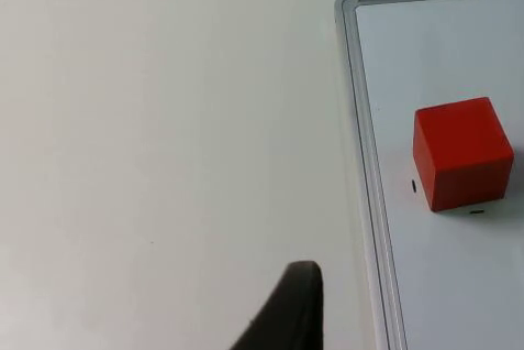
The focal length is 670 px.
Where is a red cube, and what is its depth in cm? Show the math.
Pixel: (463, 151)
Edge pixels: (453, 103), (472, 203)
Size in the image = √((472 − 453)² + (203 − 103)²) = 102 px
Real size ≈ 6.5 cm
Depth = focal length × real size / size in the image = 670 × 6.5 / 102 = 42.7 cm
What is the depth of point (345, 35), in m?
0.551
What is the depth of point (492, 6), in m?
0.574
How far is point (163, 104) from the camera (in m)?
0.506
